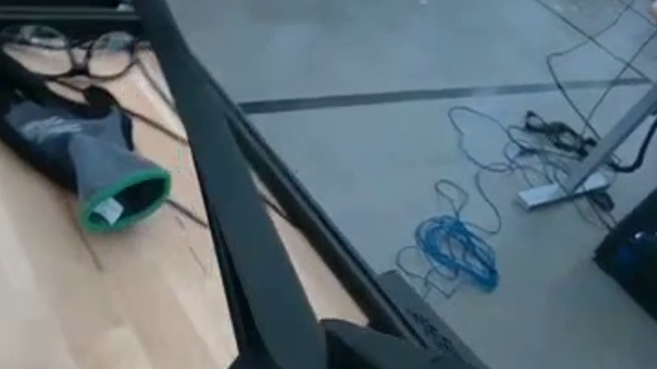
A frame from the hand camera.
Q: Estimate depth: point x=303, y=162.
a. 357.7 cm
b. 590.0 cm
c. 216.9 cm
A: c.
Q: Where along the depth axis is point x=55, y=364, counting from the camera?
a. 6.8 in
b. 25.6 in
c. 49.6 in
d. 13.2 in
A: d.
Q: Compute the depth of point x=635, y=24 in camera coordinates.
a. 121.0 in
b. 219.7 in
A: b.
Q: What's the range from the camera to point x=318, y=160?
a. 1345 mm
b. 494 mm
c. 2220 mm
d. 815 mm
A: c.
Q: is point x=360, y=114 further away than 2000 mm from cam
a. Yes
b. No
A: a.
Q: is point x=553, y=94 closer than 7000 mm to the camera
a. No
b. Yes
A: b.
